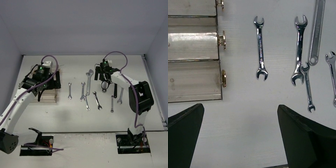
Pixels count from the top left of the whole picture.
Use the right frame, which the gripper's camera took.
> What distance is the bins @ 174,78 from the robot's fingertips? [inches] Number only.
9.3
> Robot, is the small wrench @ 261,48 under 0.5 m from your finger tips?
yes
